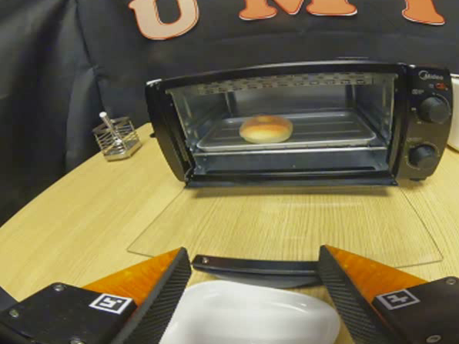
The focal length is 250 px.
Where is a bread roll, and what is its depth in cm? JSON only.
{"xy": [266, 128], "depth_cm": 33.5}
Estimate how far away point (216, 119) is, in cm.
40.8
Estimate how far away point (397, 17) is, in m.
0.508
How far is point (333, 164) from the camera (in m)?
0.312
